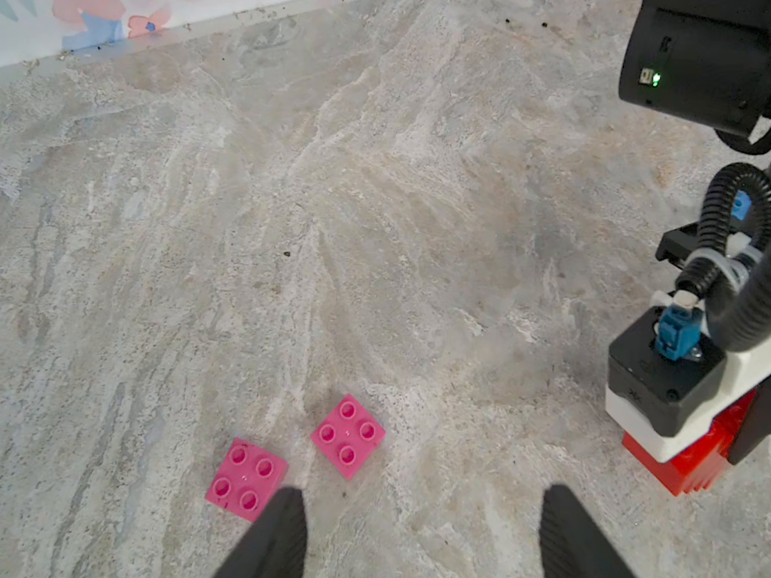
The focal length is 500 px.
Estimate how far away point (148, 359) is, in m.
0.313
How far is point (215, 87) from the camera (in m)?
0.420
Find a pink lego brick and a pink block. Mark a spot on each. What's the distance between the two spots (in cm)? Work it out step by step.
Pink lego brick: pixel (349, 433), depth: about 28.7 cm
Pink block: pixel (250, 474), depth: about 27.2 cm
Gap in the image plane: about 5.3 cm
Depth gap = 28.7 - 27.2 = 1.5 cm
Total distance = sqrt(gap in the image plane^2 + depth gap^2) = sqrt(5.3^2 + 1.5^2) = 5.5 cm
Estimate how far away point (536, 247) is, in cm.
38.2
